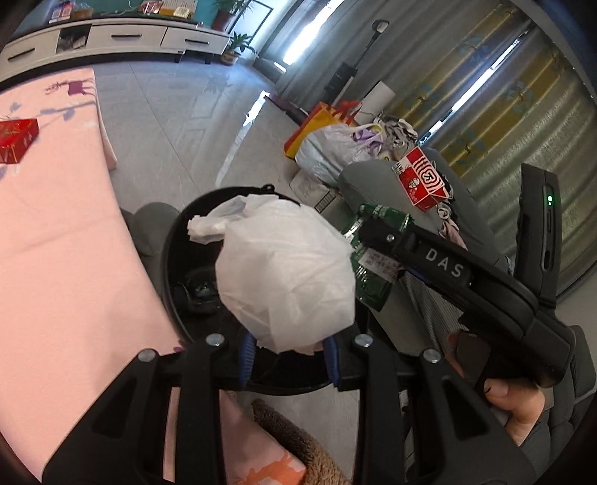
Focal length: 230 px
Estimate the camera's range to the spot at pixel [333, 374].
69 mm

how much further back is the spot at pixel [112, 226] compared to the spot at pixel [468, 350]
59 mm

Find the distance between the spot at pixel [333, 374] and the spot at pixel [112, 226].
192 mm

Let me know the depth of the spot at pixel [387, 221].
171 mm

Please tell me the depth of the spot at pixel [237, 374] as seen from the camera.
65 mm

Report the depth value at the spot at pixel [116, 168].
609 mm

